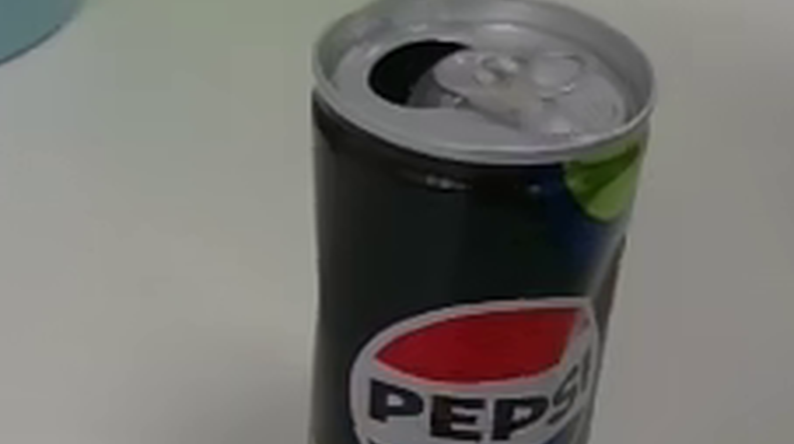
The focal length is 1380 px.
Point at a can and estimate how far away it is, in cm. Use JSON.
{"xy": [470, 197], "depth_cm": 19.3}
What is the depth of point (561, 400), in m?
0.22
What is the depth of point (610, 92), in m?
0.21
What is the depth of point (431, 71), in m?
0.21
